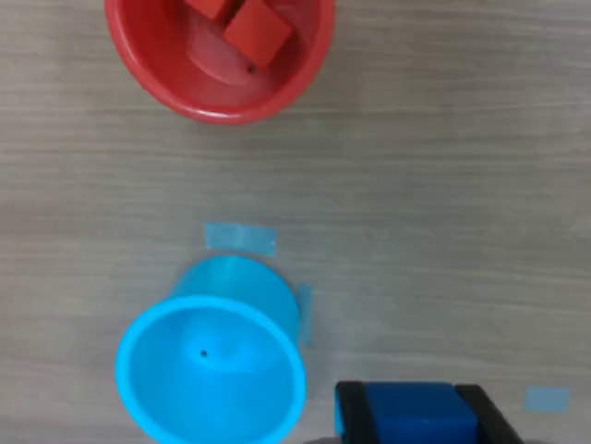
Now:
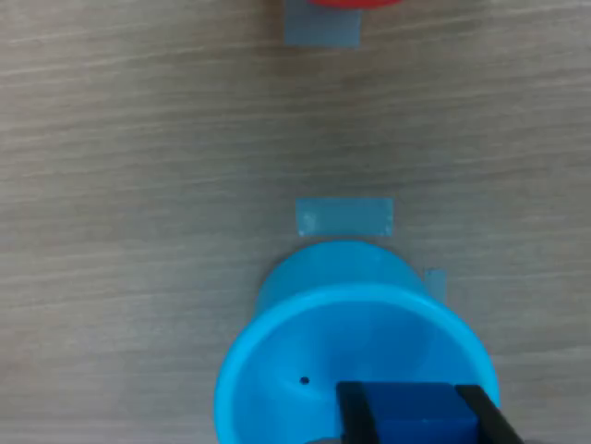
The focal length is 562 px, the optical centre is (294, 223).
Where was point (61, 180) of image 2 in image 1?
[35, 188]
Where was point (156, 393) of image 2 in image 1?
[95, 348]
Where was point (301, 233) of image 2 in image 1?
[208, 247]
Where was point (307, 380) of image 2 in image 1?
[205, 353]
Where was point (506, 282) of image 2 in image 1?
[356, 300]
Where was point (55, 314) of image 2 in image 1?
[25, 283]
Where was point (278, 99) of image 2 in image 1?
[195, 149]
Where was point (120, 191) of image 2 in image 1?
[77, 201]
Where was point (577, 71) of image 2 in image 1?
[413, 156]
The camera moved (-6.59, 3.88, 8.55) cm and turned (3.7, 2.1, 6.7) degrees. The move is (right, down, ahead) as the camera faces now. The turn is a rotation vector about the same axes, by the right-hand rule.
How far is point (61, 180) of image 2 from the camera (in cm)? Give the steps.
Match in image 1: (35, 188)
Lens distortion: small
Without the rotation = (35, 188) rotated by (-3.7, -2.1, -6.7) degrees = (9, 256)
Parallax in y = 256 - 180 = 76 px
Pixels from centre = 256 - 223 = 33 px
Depth = (focal length * move down - pixels from centre * move ahead) / parallax = (562 * 3.88 - 33 * 8.55) / 76 = (2180.56 - 282.15) / 76 = 1898.41 / 76 = 25.0 cm
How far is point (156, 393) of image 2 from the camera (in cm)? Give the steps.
Match in image 1: (95, 348)
Lens distortion: small
Without the rotation = (95, 348) rotated by (-3.7, -2.1, -6.7) degrees = (86, 413)
Parallax in x = 86 - 156 = -70 px
Pixels from centre = 86 - 294 = -208 px
Depth = (focal length * move right - pixels from centre * move ahead) / parallax = (562 * (-6.59) - (-208) * 8.55) / (-70) = (-3703.58 - (-1778.4)) / (-70) = -1925.18 / (-70) = 27.5 cm
